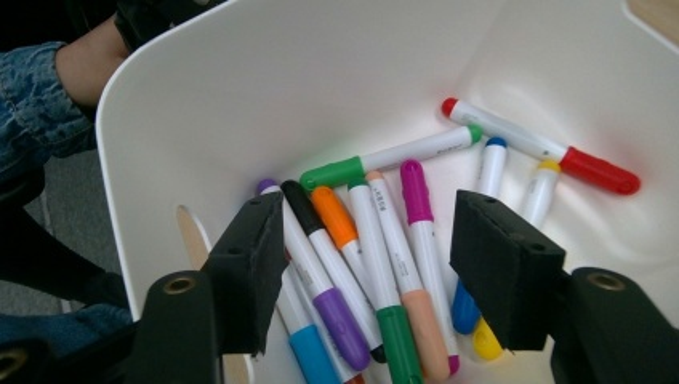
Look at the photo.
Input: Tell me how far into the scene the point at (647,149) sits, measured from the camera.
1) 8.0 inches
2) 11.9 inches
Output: 1
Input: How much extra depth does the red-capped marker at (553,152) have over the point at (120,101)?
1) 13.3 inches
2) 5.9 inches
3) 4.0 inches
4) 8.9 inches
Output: 3
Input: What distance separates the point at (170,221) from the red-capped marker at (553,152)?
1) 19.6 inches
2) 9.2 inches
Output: 2
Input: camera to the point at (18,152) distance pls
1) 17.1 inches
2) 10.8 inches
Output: 2
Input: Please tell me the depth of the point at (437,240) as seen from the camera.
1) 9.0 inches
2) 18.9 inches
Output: 1
